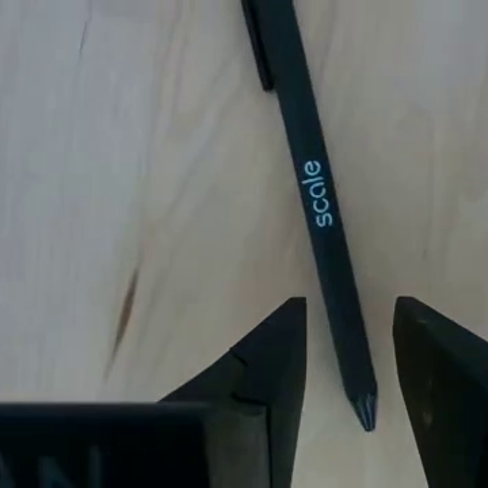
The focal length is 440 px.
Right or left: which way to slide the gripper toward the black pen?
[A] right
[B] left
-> [B]
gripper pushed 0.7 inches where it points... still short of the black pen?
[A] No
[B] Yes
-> [B]
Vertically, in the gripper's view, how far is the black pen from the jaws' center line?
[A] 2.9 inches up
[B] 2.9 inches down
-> [A]
